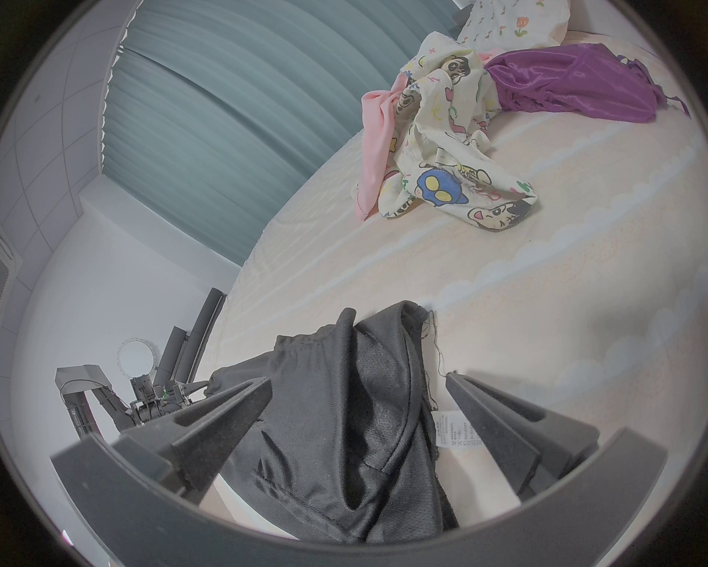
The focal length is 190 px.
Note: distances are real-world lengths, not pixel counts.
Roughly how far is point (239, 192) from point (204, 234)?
0.91m

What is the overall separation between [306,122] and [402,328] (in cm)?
157.1

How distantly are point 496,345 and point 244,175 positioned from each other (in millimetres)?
1967

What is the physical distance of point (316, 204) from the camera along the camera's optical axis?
55.5 centimetres

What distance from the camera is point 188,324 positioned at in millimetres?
1808

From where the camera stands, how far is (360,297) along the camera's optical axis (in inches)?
7.81

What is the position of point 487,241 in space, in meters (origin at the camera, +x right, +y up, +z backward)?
(0.100, 0.031, -0.125)

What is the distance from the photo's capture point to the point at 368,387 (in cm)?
11.3

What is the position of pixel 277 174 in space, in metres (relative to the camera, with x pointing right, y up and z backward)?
(-0.644, 0.918, -1.428)

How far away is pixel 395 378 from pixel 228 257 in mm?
2831

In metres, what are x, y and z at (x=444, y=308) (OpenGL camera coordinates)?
(0.064, -0.017, -0.128)

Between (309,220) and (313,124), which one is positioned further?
(313,124)

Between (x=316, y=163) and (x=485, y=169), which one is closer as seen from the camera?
(x=485, y=169)

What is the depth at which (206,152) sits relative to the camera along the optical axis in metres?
1.20

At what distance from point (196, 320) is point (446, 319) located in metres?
2.69

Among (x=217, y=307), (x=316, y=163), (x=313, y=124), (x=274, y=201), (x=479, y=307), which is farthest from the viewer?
(x=217, y=307)

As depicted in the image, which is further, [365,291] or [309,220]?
[309,220]

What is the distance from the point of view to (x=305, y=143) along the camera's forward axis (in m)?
1.22

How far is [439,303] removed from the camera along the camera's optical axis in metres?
0.13

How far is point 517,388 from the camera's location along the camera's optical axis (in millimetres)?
72

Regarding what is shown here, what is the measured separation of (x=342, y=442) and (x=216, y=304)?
263.4 cm

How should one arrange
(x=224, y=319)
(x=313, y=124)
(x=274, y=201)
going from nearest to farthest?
1. (x=224, y=319)
2. (x=313, y=124)
3. (x=274, y=201)

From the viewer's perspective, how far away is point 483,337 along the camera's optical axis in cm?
9.9
